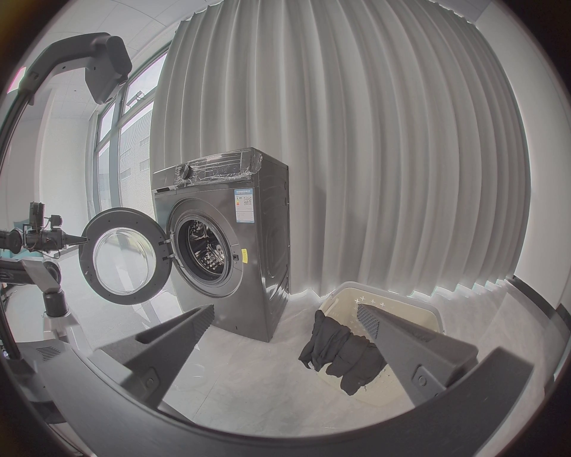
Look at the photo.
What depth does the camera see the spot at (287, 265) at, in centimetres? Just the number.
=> 87.3
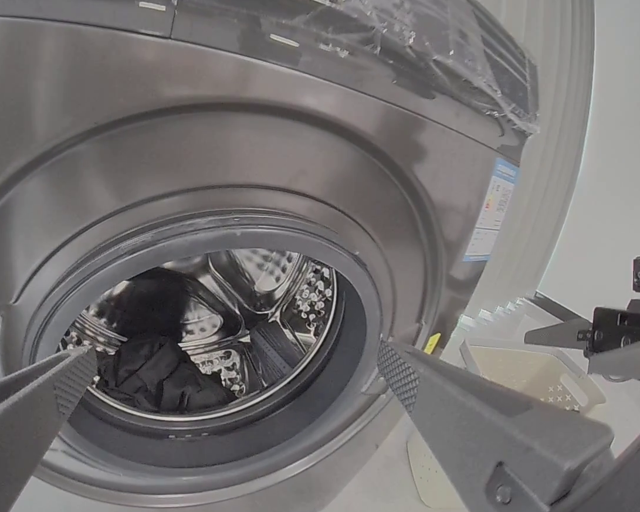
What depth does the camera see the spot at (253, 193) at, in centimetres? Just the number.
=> 18.0
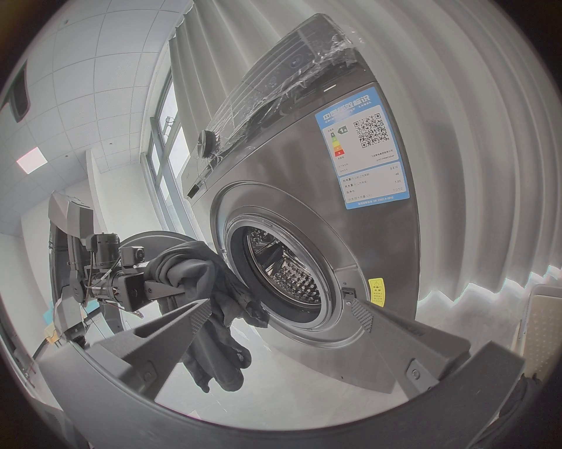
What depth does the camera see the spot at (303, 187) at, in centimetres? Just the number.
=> 18.6
